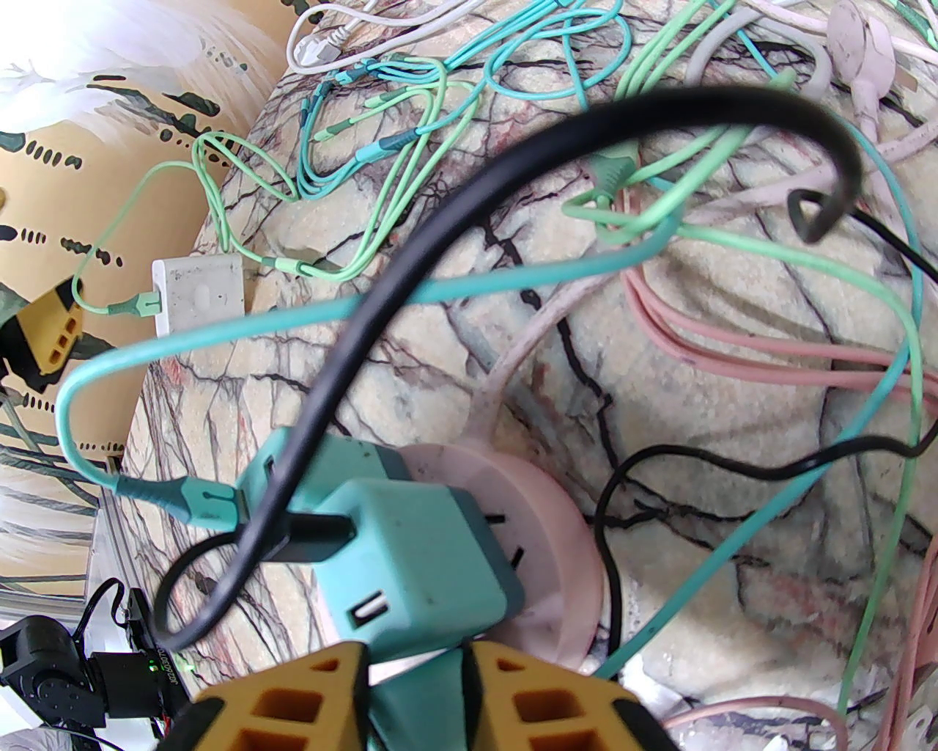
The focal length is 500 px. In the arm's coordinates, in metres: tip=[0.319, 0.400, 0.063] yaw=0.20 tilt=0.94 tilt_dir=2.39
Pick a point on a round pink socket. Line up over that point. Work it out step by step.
Round pink socket: at (548, 543)
Where the gripper would land: (433, 625)
Offset right in the image ≈ 0.008 m
Offset up in the image ≈ 0.014 m
Image right, in the arm's axes = (cos(yaw), sin(yaw)) = (cos(0.20), sin(0.20)) = (0.980, 0.199)
Image up, in the arm's axes = (-sin(yaw), cos(yaw)) = (-0.199, 0.980)
Move = offset right * image right + offset up * image up = 0.008 * (0.980, 0.199) + 0.014 * (-0.199, 0.980) = (0.005, 0.015) m
New position = tip + move = (0.319, 0.400) + (0.005, 0.015) = (0.324, 0.415) m
Length of the move = sqrt(0.005^2 + 0.015^2) = 0.016 m
Lined up before moving (within 0.02 m)? 0.016 < 0.02, so yes
